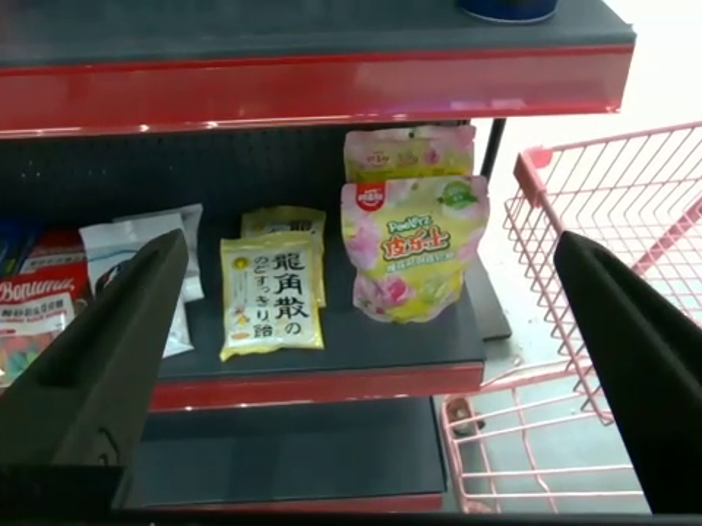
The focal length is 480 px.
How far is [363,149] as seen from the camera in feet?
2.005

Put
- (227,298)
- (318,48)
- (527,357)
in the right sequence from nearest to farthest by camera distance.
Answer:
(318,48) < (227,298) < (527,357)

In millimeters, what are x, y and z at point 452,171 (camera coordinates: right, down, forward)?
(131, -118, 635)

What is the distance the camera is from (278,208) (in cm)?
76.6

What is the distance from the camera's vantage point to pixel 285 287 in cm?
65.3

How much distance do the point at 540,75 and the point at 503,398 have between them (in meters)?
0.908

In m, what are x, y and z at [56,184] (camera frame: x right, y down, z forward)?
(-0.438, -0.116, 0.702)

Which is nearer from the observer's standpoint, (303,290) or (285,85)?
(285,85)

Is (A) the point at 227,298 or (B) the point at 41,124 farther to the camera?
(A) the point at 227,298

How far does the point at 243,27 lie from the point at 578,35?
0.202m

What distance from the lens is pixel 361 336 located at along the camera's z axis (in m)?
0.637

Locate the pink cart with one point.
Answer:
(626, 142)

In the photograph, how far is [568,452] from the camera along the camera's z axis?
104.6 centimetres

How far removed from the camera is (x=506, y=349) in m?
1.183

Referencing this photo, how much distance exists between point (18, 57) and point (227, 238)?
1.529 ft

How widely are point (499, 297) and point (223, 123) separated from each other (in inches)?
42.88

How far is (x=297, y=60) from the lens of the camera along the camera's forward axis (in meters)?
0.286

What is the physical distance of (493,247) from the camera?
4.442ft
